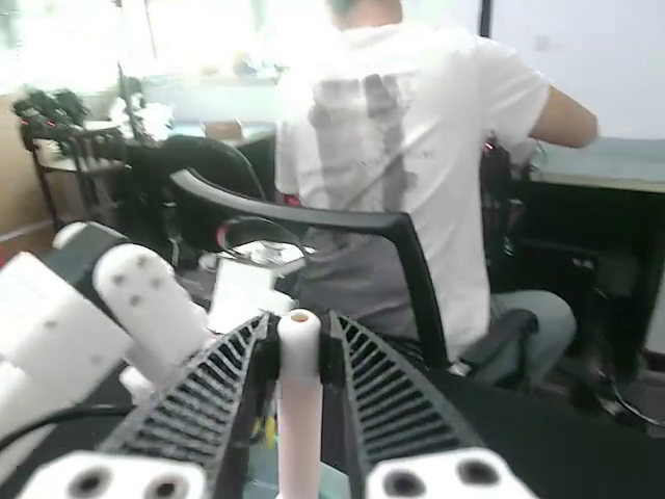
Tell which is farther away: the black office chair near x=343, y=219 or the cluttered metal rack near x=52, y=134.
cluttered metal rack

